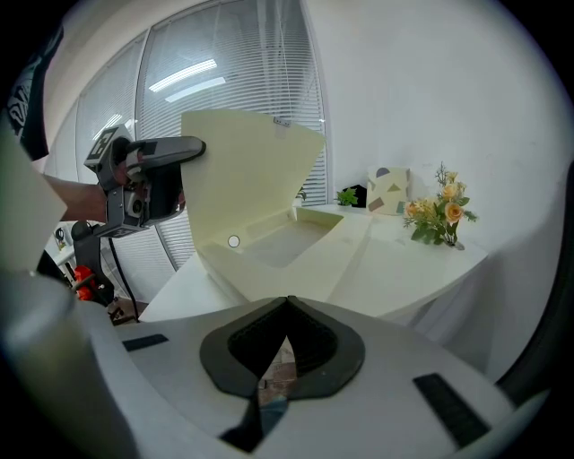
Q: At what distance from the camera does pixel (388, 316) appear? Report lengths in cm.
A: Approx. 13.7cm
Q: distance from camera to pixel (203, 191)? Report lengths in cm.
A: Approx. 17.7cm
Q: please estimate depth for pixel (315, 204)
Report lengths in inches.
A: Approx. 27.9in
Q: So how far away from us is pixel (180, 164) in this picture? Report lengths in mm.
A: Approx. 134mm
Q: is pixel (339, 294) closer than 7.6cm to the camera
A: No
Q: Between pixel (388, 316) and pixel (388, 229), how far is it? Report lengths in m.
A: Approx. 0.292m
